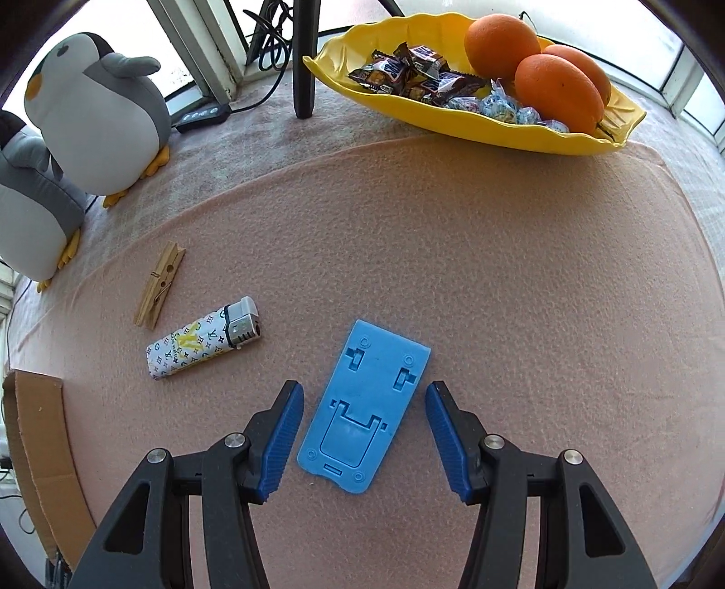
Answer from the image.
[request] Estimate the camera's range to the black tripod leg.
[reply] 16.2 cm
[request] please estimate depth for the flat blue phone stand
[reply] 12.0 cm
[request] Tell me which of the patterned lighter and the yellow dish is more distant from the lens.
[reply] The patterned lighter
[request] check: width of the flat blue phone stand < 6 cm?
[reply] Yes
[request] Determine the distance from the wooden clothespin @ (x=160, y=283) to the yellow dish @ (x=534, y=135).
[reply] 23.0 cm
